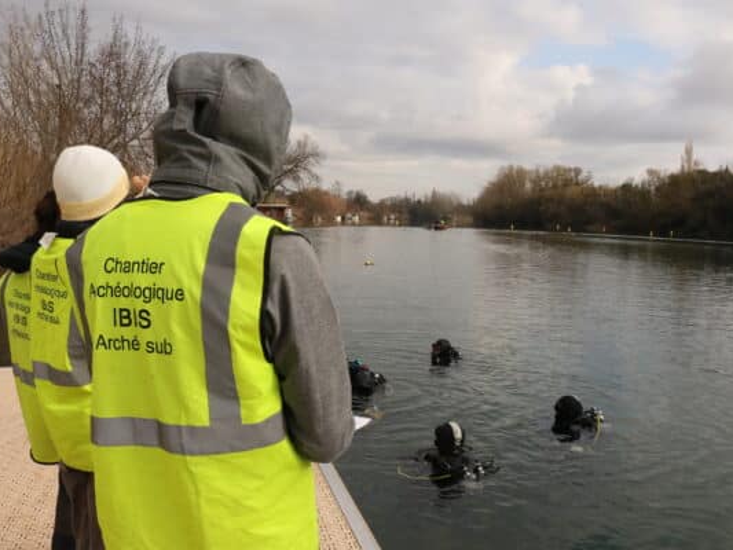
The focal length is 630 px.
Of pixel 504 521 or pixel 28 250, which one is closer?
pixel 28 250

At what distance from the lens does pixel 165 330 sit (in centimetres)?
144

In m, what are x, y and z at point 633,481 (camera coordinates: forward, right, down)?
(6.97, 2.96, 2.29)

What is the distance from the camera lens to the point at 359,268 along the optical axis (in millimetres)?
31736

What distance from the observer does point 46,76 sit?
18140 millimetres

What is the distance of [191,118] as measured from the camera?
154cm

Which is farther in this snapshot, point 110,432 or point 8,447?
point 8,447

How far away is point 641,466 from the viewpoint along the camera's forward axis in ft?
24.3

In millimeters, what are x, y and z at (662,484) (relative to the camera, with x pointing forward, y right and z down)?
(6950, 3269, 2319)

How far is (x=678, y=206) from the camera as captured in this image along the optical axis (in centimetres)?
6945

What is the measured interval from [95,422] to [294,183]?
6592 cm

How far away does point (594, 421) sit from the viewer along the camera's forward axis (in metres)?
8.26

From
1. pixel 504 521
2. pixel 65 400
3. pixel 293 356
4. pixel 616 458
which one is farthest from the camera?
pixel 616 458

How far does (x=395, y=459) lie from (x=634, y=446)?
3.14 m

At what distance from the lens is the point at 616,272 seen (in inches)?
1203

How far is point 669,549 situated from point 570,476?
1446 millimetres

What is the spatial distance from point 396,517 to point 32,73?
1713 centimetres

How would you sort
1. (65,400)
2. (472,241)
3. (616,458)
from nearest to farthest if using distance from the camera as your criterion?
(65,400) < (616,458) < (472,241)

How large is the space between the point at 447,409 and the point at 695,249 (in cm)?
4823

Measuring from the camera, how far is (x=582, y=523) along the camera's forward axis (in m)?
6.06

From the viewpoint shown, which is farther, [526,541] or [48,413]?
[526,541]

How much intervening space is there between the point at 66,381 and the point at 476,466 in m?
5.61

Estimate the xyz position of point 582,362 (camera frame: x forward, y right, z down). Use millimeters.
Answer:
(12423, 4265, 1725)
